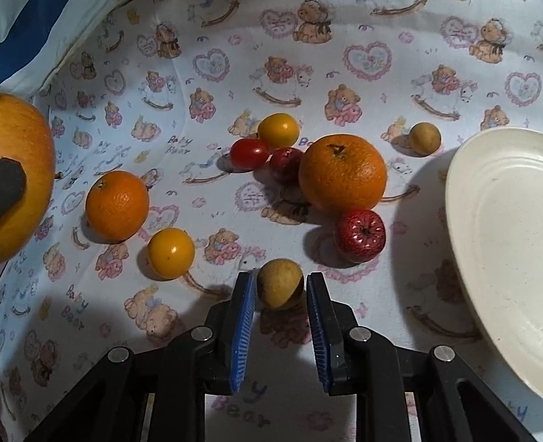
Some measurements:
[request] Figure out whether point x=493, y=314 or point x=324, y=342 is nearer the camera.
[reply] Point x=324, y=342
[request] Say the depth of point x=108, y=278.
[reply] About 0.17 m
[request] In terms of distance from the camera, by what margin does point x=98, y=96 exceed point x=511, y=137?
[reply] About 0.13 m
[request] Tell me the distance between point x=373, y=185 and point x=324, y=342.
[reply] About 0.09 m
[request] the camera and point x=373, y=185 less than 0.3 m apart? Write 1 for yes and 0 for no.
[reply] 1
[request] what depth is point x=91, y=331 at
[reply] About 0.14 m
